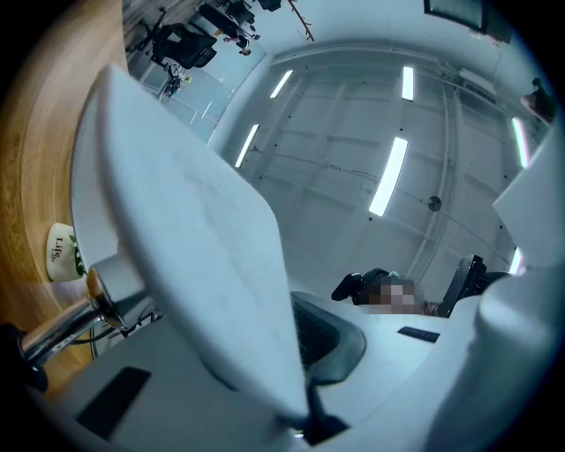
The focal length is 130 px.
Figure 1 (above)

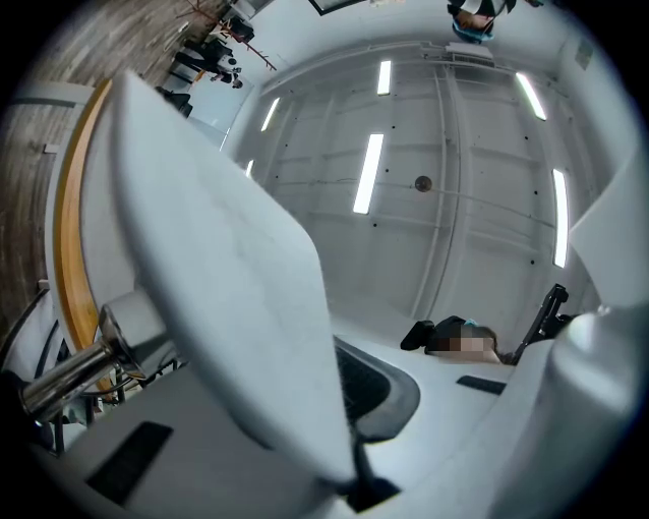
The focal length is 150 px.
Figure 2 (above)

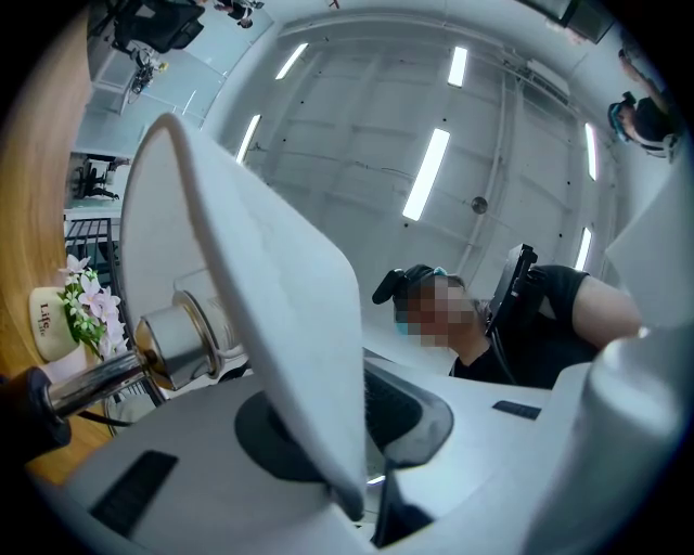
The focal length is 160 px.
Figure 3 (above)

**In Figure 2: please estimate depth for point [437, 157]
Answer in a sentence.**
Point [437, 157] sits about 6.0 ft away.

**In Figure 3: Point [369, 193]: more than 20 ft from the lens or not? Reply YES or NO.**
NO.

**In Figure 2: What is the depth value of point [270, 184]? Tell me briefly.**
About 12.6 ft.

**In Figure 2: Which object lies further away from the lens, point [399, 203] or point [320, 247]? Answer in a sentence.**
Point [320, 247] is the more distant one.

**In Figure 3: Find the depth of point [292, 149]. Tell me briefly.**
Maybe 8.8 ft.

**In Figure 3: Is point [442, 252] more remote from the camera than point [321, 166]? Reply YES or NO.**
NO.

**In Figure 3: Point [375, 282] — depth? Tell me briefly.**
Depth: 8.8 ft.

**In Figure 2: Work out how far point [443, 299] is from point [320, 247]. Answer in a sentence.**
My estimate is 7.3 ft.

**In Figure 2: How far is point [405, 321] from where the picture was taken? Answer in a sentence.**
That's 6.2 ft.

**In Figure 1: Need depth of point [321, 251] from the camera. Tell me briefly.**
Somewhere near 8.4 ft.

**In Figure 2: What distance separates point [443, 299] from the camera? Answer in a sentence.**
Its depth is about 5.6 ft.

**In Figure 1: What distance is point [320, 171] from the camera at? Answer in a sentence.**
Point [320, 171] sits about 8.9 ft away.

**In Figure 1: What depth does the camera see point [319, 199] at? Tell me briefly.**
Close to 8.8 ft.

